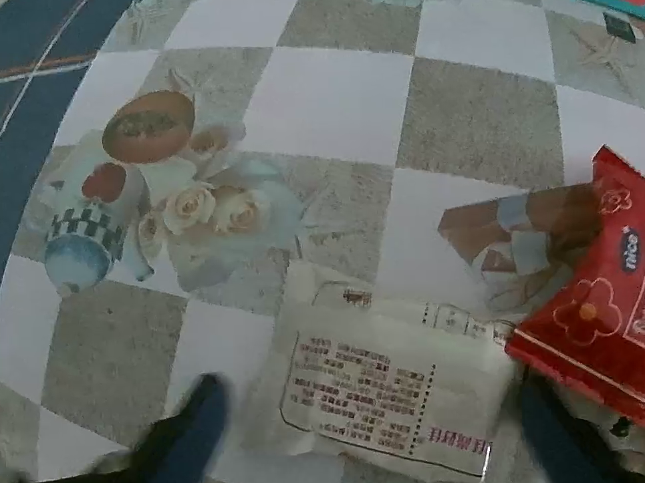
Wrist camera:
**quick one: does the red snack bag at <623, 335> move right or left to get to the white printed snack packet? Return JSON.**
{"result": "left"}

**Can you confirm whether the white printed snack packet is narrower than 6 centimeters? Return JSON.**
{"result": true}

